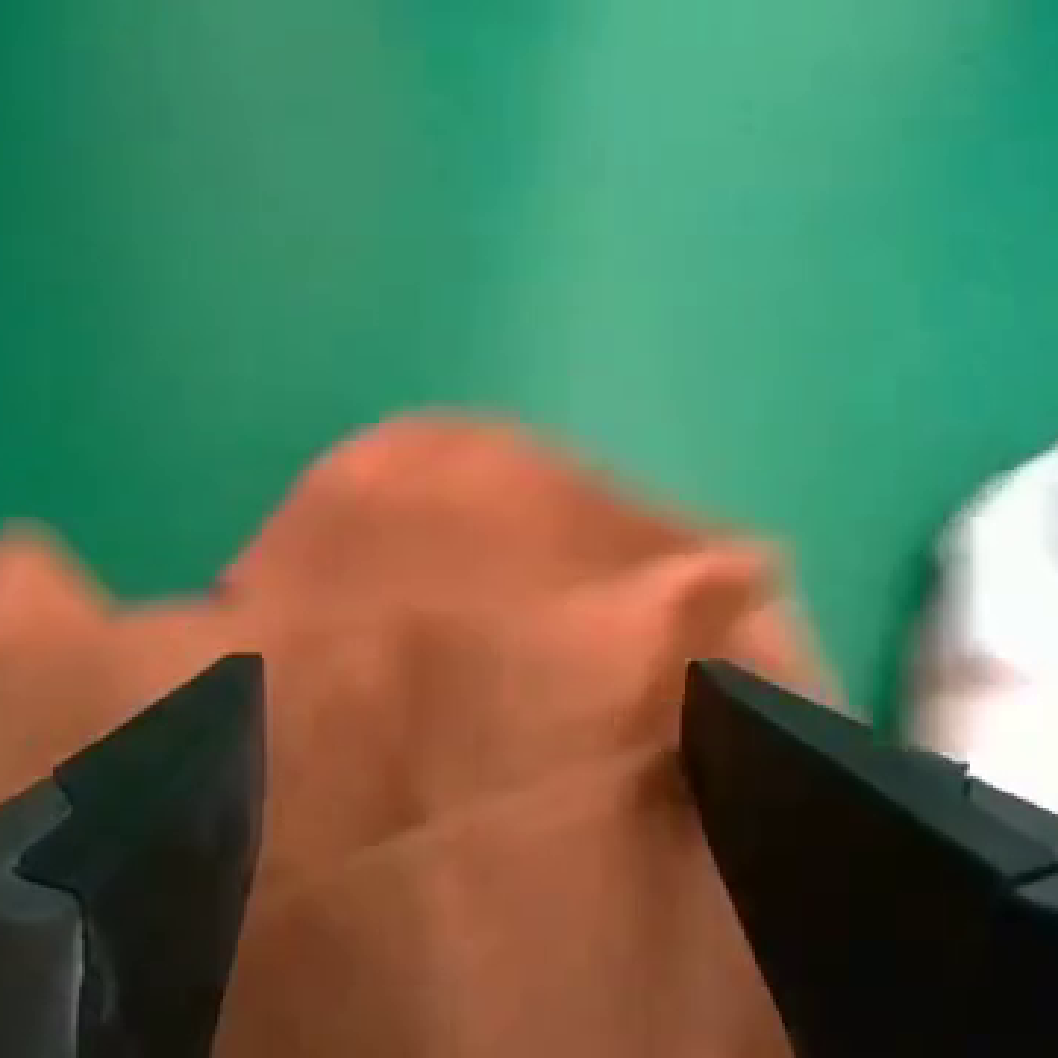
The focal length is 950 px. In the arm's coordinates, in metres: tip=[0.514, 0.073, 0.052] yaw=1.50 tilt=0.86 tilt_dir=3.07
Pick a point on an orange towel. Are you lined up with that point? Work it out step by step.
Orange towel: at (439, 662)
Where the gripper would land if lowered straight down: (483, 699)
Error right in the picture ≈ -0.004 m
Error up in the picture ≈ 0.005 m
Picture right, in the arm's axes = (cos(yaw), sin(yaw)) = (cos(1.50), sin(1.50)) = (0.071, 0.997)
Picture up, in the arm's axes = (-sin(yaw), cos(yaw)) = (-0.997, 0.071)
Move = error right · picture right + error up · picture up = -0.004 · (0.071, 0.997) + 0.005 · (-0.997, 0.071) = (-0.005, -0.004) m
Target = tip + move = (0.514, 0.073) + (-0.005, -0.004) = (0.509, 0.069) m
Distance to move = √((-0.005)² + (-0.004)²) = 0.006 m
Lined up (within 0.02 m)? 0.006 < 0.02, so yes
